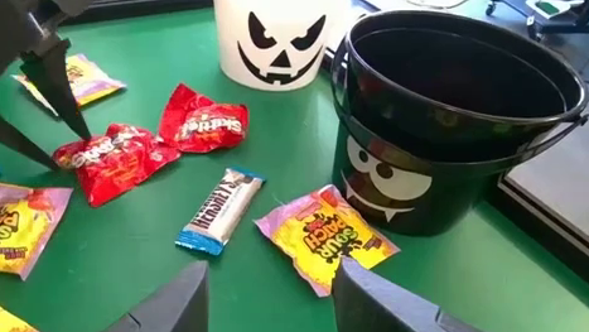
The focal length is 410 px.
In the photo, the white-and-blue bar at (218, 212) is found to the left of the gripper.
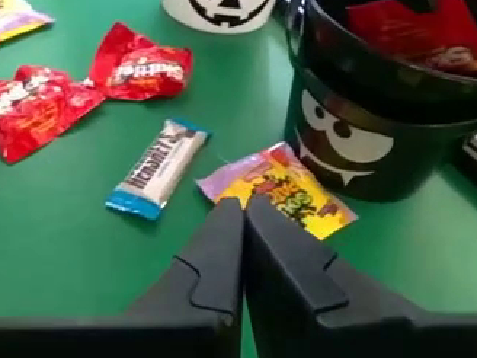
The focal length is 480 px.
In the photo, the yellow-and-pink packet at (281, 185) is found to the right of the gripper.
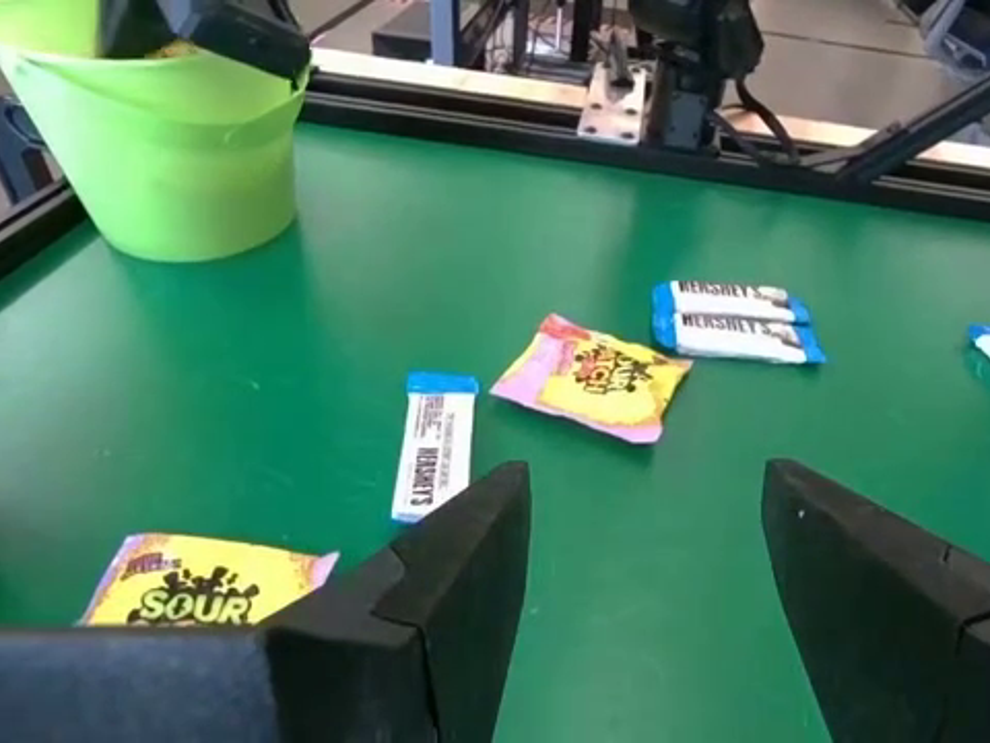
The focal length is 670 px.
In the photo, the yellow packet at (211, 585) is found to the left of the gripper.
